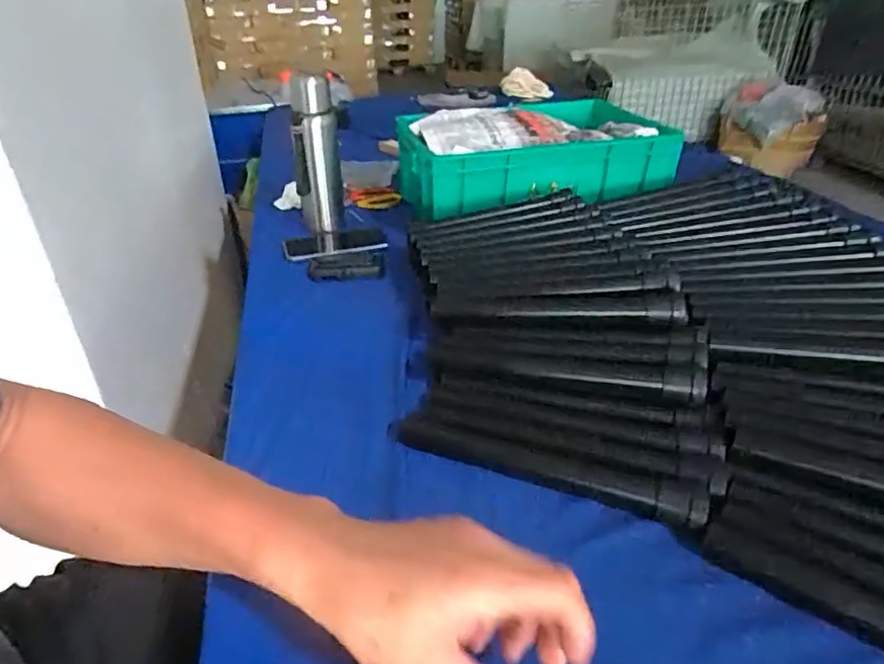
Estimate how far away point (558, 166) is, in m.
0.908
